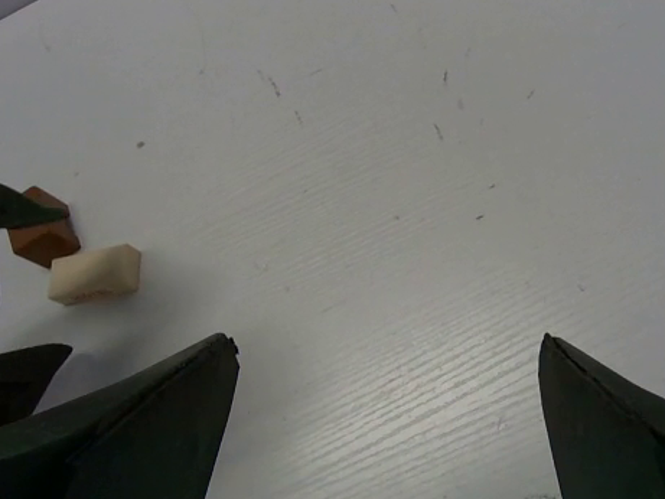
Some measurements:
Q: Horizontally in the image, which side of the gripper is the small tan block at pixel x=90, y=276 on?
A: Left.
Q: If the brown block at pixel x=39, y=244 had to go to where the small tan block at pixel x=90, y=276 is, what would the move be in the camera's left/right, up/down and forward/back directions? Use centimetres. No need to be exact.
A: Right: 4 cm, down: 2 cm, back: 1 cm.
